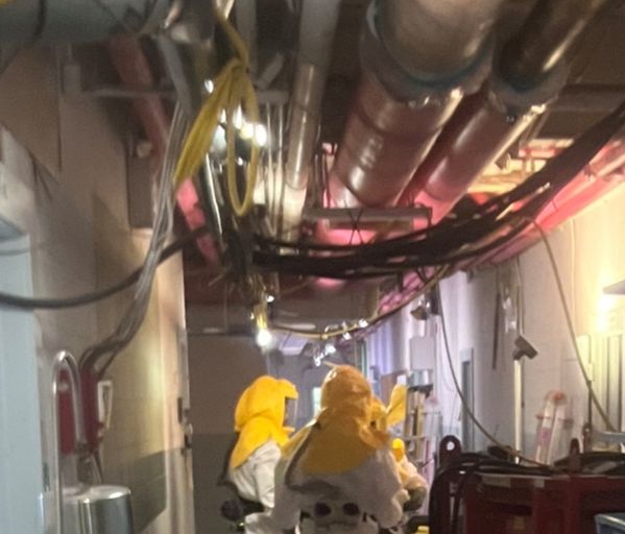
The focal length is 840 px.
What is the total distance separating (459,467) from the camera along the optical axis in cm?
417

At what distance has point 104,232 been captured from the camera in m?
3.53

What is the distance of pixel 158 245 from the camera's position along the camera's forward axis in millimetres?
2205

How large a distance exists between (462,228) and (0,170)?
7.38 feet

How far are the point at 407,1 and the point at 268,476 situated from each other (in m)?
4.72

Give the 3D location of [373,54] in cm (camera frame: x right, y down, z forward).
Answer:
(16, -58, 235)

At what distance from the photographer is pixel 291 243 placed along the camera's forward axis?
13.6 feet

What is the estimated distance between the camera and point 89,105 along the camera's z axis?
3292 mm

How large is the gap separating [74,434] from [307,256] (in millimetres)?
2034

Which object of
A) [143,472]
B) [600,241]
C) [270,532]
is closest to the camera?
[143,472]

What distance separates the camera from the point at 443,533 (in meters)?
4.36

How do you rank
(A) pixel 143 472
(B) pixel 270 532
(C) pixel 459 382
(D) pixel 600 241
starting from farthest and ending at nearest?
(C) pixel 459 382 → (B) pixel 270 532 → (D) pixel 600 241 → (A) pixel 143 472

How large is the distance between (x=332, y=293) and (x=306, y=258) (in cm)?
473

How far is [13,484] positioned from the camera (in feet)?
7.24

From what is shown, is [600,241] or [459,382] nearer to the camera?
[600,241]

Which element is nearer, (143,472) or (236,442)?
(143,472)

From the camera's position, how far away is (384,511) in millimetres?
4882

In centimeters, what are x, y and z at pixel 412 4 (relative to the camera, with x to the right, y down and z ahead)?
(23, -60, 196)

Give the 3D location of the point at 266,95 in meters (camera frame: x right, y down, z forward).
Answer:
(-0.15, -0.56, 2.78)

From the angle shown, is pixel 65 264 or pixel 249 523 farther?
pixel 249 523

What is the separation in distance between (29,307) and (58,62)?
3.09ft

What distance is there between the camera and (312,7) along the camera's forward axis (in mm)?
2168

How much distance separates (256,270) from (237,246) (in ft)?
2.31
